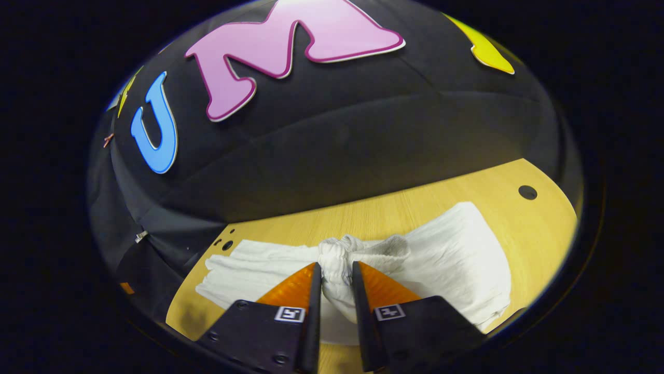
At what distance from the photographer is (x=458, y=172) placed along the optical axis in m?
0.375

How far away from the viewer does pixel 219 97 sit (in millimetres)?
285

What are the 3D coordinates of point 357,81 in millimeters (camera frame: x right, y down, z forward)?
(49, -249, 262)

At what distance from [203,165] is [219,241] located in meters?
0.481

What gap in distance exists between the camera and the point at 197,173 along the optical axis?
0.466m

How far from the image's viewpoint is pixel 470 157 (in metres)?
0.332

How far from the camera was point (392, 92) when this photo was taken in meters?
0.270

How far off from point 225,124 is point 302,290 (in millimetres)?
458

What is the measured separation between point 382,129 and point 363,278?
1.089 ft

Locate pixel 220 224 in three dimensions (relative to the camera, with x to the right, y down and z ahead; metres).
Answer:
(-0.614, 0.208, 0.743)

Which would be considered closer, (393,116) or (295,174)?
(393,116)

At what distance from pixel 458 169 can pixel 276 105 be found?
0.508 meters

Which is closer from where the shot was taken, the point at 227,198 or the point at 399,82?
the point at 399,82

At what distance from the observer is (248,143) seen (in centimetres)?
38.1

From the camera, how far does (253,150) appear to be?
394 millimetres

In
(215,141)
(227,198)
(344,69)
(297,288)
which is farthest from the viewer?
(227,198)

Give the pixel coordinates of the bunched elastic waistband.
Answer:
(337,250)

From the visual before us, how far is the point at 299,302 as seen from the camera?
71 mm
